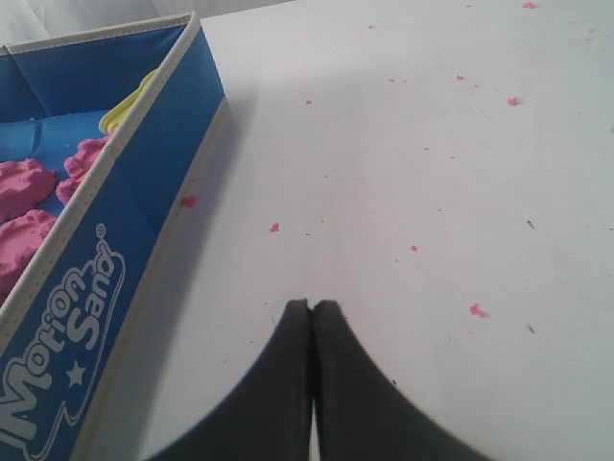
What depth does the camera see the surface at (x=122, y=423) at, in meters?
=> 0.250 m
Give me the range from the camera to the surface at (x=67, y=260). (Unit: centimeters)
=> 24.3 cm
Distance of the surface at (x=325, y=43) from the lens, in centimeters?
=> 53.7 cm
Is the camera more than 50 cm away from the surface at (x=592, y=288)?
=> no
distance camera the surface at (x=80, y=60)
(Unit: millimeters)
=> 461 mm
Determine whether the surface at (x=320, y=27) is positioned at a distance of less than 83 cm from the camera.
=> yes
